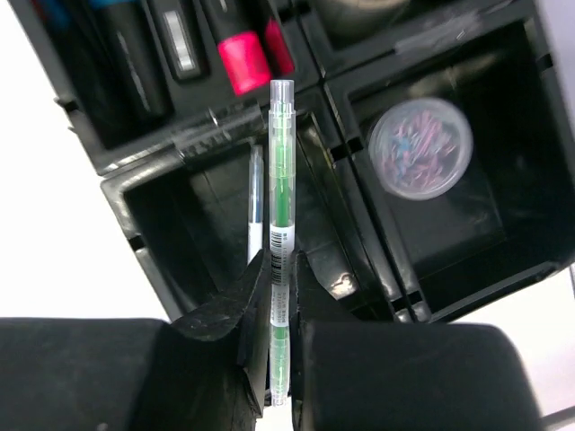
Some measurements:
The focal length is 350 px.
Prompt: Relative to where the hand is now, is the black organiser tray located at [464, 247] left or right? Reply in plain English.
Response: With respect to the fingers, the black organiser tray located at [464, 247] is located on the right.

Prompt: how much further forward from the jaw tips to the black organiser tray located at [464, 247]
Reply in plain English.
Response: The remaining forward travel before the fingers are even with the black organiser tray located at [464, 247] is 7.7 centimeters.

